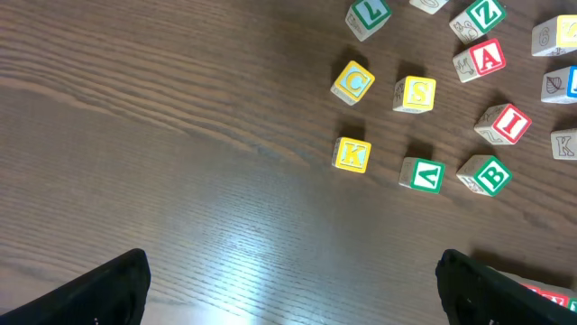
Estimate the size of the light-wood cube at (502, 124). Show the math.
Physical size ≈ 4.1 cm
Opposite edges: (486, 111), (520, 138)
Size in the image = √((520 - 486)² + (138 - 111)²) = 43 px
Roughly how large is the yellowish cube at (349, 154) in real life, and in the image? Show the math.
Physical size ≈ 3.3 cm
Opposite edges: (335, 150), (368, 159)
Size in the image = √((368 - 335)² + (159 - 150)²) = 34 px
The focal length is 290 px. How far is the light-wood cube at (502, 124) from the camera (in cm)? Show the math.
Distance from the camera = focal length · physical size / size in the image = 290 · 4.1 / 43 = 27.7 cm
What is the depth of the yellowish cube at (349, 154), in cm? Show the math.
Distance from the camera = focal length · physical size / size in the image = 290 · 3.3 / 34 = 28.1 cm
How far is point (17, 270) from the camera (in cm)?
32.4
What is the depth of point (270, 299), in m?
0.324
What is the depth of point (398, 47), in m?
0.310
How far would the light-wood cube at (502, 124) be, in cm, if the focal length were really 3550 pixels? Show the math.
Distance from the camera = focal length · physical size / size in the image = 3550 · 4.1 / 43 = 338.5 cm
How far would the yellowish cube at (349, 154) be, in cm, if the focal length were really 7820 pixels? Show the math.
Distance from the camera = focal length · physical size / size in the image = 7820 · 3.3 / 34 = 759.0 cm
